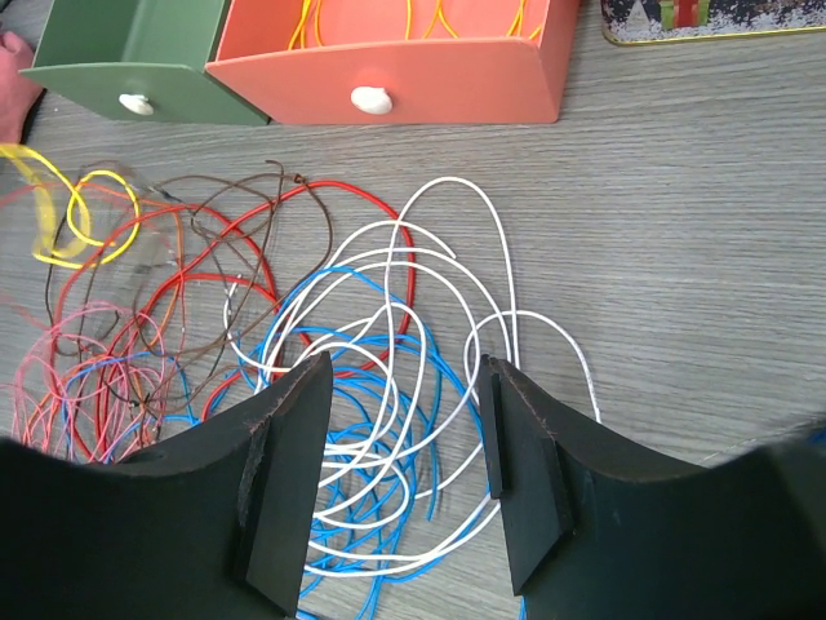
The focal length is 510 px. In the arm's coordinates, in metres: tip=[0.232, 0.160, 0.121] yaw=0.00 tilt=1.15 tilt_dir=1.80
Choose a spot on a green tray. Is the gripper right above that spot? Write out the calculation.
Green tray: pixel (105, 51)
Where the gripper would land: (505, 391)
Gap right in the image: about -0.309 m
Gap up in the image: about 0.272 m
Image right, in the arm's axes = (cos(yaw), sin(yaw)) = (cos(0.00), sin(0.00)) = (1.000, 0.000)
Image up, in the arm's axes = (-sin(yaw), cos(yaw)) = (0.000, 1.000)
Move = gap right * image right + gap up * image up = -0.309 * (1.000, 0.000) + 0.272 * (0.000, 1.000) = (-0.309, 0.272) m
New position = tip + move = (0.232, 0.160) + (-0.309, 0.272) = (-0.077, 0.432) m
Length of the move = sqrt((-0.309)^2 + 0.272^2) = 0.412 m
Lined up (within 0.02 m)? 0.412 >= 0.02, so no
